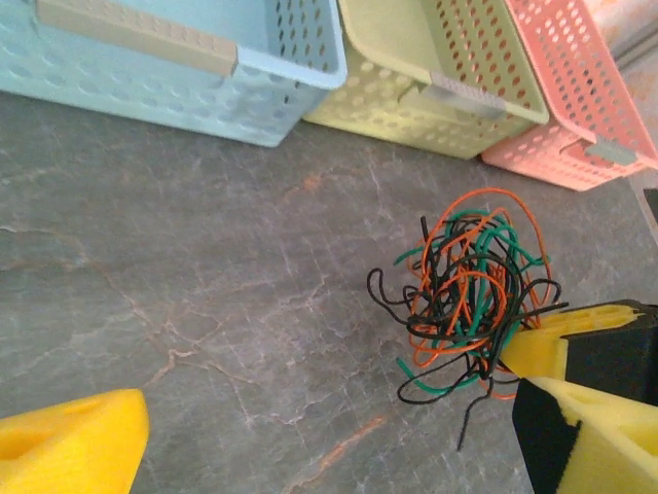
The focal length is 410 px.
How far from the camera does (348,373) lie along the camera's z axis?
0.835 ft

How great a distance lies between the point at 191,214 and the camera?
24.1cm

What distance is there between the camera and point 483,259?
0.706 ft

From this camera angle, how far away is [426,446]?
0.263 metres

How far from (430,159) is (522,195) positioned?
0.439ft

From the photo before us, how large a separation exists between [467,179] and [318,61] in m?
0.211

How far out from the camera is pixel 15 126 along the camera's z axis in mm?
211

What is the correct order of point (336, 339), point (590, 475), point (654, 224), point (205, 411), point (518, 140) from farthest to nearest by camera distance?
1. point (654, 224)
2. point (518, 140)
3. point (336, 339)
4. point (205, 411)
5. point (590, 475)

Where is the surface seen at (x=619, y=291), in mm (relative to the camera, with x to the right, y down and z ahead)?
(343, 51, 465)

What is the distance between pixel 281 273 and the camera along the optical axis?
0.257 meters

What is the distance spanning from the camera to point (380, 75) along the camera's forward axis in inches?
10.39

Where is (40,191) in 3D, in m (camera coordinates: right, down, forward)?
(-0.145, -0.029, 0.205)

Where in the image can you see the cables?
[468,293]

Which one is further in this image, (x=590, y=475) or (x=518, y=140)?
(x=518, y=140)

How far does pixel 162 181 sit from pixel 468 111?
0.230m

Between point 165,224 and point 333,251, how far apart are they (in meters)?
0.112

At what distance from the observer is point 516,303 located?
0.211 m

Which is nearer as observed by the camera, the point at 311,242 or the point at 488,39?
the point at 311,242
